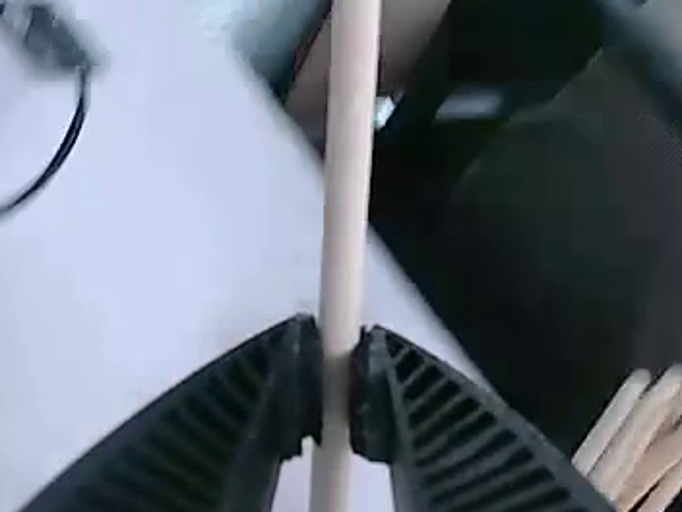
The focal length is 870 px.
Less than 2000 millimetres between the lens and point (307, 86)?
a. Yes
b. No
a

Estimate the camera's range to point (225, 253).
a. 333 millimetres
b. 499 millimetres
b

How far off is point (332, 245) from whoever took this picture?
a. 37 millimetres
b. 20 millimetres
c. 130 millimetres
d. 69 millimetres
c

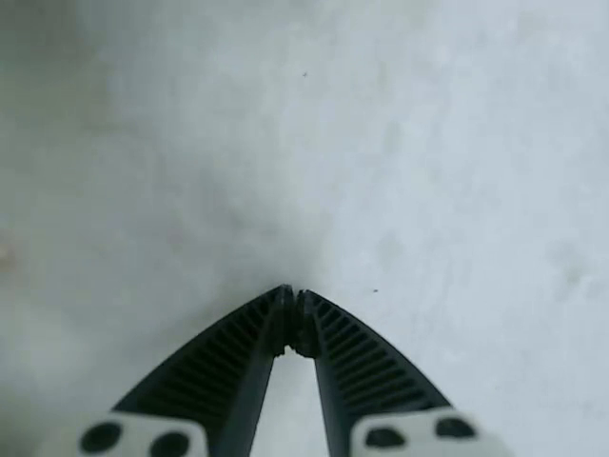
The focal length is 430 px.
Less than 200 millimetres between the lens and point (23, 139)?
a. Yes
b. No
a

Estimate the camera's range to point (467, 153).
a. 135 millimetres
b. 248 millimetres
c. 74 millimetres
a

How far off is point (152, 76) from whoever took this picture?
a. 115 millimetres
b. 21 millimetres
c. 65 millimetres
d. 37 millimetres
a

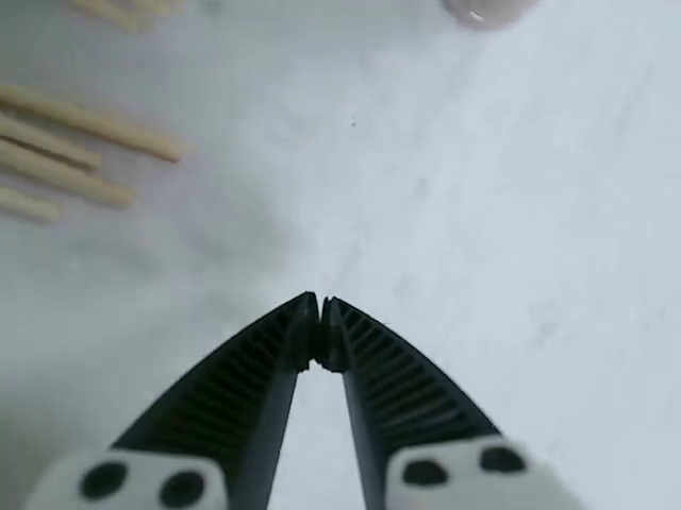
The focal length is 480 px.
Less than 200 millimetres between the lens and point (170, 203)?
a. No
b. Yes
b

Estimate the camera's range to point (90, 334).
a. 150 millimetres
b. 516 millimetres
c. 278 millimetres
a

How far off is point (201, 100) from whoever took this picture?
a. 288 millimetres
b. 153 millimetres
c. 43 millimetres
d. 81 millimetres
b

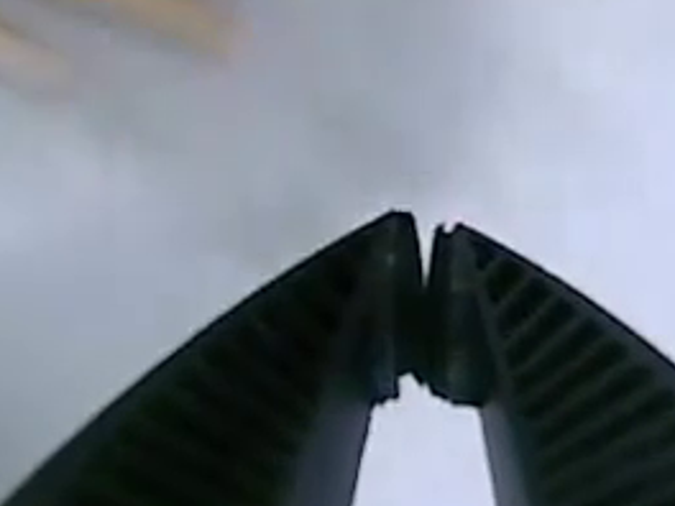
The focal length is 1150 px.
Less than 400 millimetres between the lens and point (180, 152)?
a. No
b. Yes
b

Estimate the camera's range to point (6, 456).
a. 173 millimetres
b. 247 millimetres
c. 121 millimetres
a

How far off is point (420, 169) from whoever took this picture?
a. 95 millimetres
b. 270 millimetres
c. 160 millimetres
c

